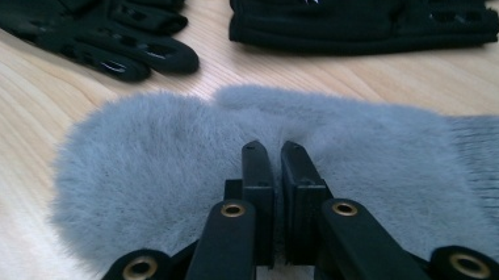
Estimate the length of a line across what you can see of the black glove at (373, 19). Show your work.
True span ≈ 17.7 cm
Opposite edges: (231, 19), (498, 19)
Span in the image = 498 − 231 = 267 px
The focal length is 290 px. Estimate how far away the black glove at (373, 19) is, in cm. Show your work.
Distance = focal length × true span / span in the image = 290 × 17.7 / 267 = 19.2 cm
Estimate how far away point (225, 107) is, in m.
0.172
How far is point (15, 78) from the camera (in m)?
0.197
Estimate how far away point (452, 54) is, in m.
0.195
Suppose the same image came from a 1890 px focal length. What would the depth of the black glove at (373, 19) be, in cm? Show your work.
Distance = focal length × true span / span in the image = 1890 × 17.7 / 267 = 125.3 cm
